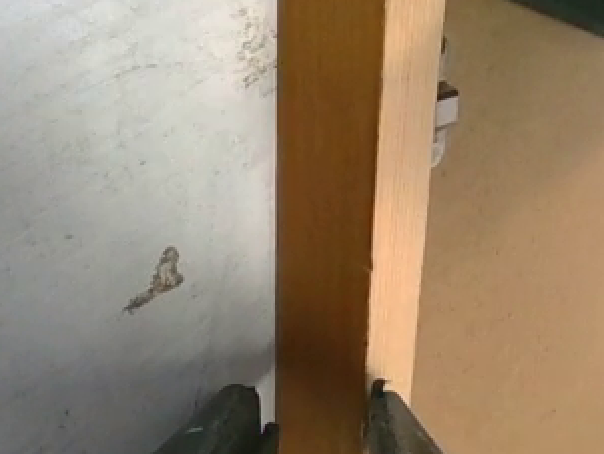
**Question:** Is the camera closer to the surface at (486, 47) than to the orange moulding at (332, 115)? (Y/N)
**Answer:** N

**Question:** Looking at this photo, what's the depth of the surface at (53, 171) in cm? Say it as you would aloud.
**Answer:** eleven centimetres

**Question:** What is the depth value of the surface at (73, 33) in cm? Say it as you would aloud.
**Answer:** eleven centimetres

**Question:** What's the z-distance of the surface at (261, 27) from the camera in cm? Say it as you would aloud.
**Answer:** thirteen centimetres

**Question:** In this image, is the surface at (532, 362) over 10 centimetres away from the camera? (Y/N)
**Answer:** Y

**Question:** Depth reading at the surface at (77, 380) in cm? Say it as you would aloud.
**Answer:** twelve centimetres

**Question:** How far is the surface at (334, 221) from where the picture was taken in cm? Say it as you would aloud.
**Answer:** fourteen centimetres

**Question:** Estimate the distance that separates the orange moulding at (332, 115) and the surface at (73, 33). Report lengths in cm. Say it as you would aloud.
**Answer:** four centimetres

